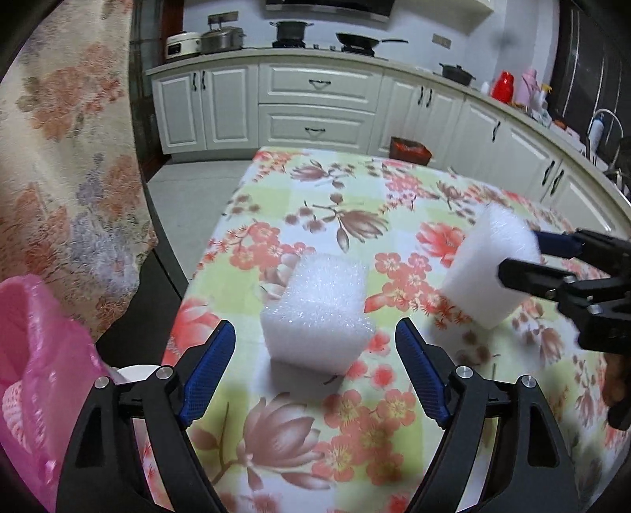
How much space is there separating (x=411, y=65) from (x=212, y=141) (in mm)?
1644

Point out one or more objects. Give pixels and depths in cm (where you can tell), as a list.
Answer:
- pink foam net [15,406]
- notched foam block [317,313]: 11.0 cm
- table [276,442]: 11.5 cm
- white cabinets [315,106]: 126.7 cm

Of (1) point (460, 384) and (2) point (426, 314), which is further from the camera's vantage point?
(2) point (426, 314)

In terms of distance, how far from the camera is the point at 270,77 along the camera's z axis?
1.113 m

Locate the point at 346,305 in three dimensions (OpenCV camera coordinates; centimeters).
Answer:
(1.6, 2.3, 12.6)

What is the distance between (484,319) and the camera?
0.140 metres

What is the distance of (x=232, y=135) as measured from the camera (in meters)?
1.389

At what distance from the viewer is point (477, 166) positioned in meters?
1.134

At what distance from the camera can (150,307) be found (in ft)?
1.610

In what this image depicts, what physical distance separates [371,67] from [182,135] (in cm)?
131.1

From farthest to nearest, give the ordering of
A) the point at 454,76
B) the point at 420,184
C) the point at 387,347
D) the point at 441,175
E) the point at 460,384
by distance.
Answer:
the point at 454,76
the point at 441,175
the point at 420,184
the point at 387,347
the point at 460,384

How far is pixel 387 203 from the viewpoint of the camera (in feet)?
0.923

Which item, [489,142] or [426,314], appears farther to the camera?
[489,142]

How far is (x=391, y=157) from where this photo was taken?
55.53 inches

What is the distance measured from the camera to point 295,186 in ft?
0.941

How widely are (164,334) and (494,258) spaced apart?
707 millimetres

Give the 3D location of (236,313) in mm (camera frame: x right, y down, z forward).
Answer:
(-59, 39, 170)

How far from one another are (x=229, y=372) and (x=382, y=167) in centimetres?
33.9
